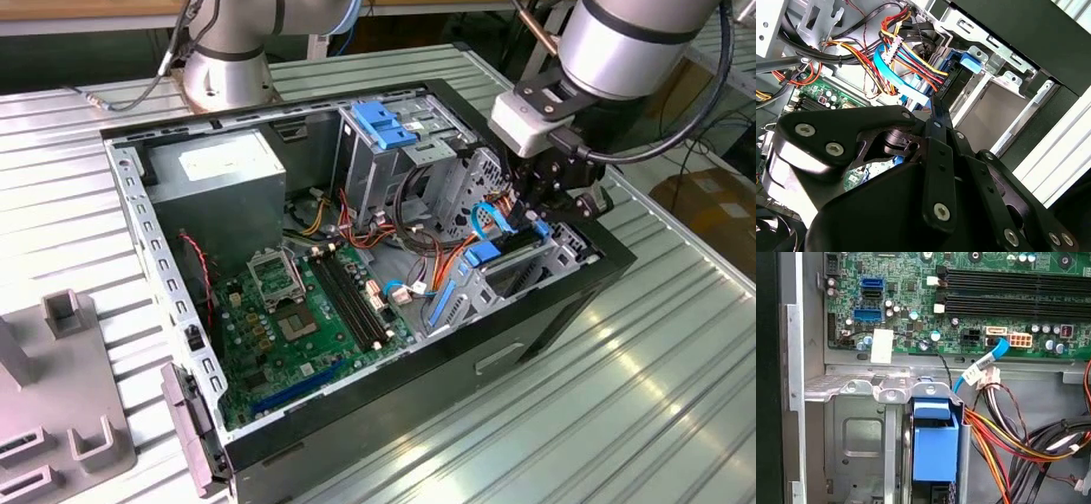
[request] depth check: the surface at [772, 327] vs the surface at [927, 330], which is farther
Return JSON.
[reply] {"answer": "surface at [927, 330]"}
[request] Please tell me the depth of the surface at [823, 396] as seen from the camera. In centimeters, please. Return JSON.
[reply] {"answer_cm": 16.9}
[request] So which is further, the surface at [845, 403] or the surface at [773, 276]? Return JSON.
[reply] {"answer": "surface at [845, 403]"}
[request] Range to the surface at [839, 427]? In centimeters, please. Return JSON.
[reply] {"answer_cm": 32.4}
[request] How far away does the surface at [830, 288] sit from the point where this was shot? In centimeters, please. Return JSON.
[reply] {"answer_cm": 29.2}
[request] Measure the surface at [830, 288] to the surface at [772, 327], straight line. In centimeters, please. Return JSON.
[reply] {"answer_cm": 15.5}
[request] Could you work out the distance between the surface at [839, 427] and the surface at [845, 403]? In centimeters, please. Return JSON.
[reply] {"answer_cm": 2.2}
